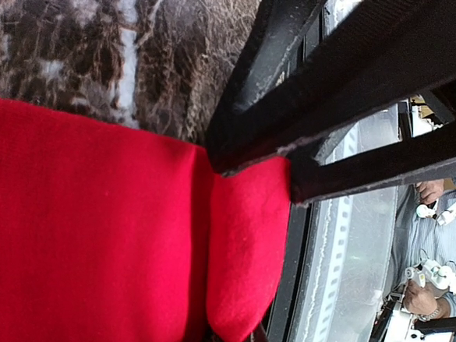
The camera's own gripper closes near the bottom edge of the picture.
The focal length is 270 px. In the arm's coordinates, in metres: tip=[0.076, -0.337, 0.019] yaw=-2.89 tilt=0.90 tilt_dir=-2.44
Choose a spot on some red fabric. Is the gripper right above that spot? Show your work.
Red fabric: pixel (119, 243)
Going straight down, the gripper lands at: (224, 322)
Error right in the picture ≈ -0.038 m
Error up in the picture ≈ 0.041 m
Picture right, in the arm's axes = (cos(yaw), sin(yaw)) = (cos(-2.89), sin(-2.89)) = (-0.969, -0.249)
Picture up, in the arm's axes = (-sin(yaw), cos(yaw)) = (0.249, -0.969)
Move = error right * picture right + error up * picture up = -0.038 * (-0.969, -0.249) + 0.041 * (0.249, -0.969) = (0.047, -0.030) m
Target = tip + move = (0.076, -0.337) + (0.047, -0.030) = (0.123, -0.367) m
Length of the move = sqrt(0.047^2 + (-0.030)^2) = 0.056 m
Lined up (within 0.02 m)? 0.056 >= 0.02, so no
